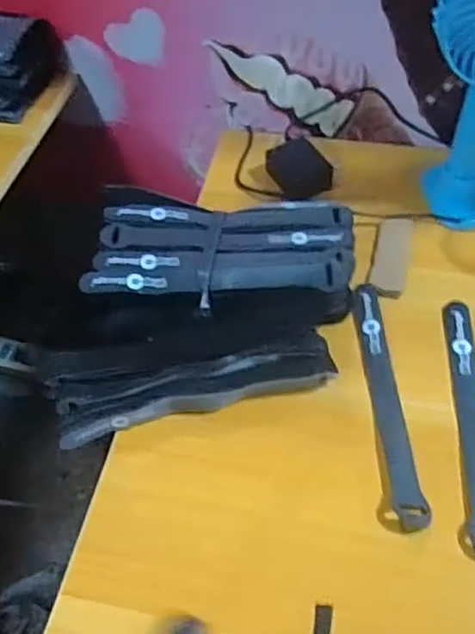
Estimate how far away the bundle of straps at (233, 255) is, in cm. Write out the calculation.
Opposite edges: (100, 243), (354, 266)
Actual span ≈ 21.0 cm
Span in pixels = √((354 − 100)² + (266 − 243)²) = 255 px
Focal length ≈ 650 px
Depth = focal length × actual span ÷ span in pixels = 650 × 21.0 ÷ 255 = 53.5 cm
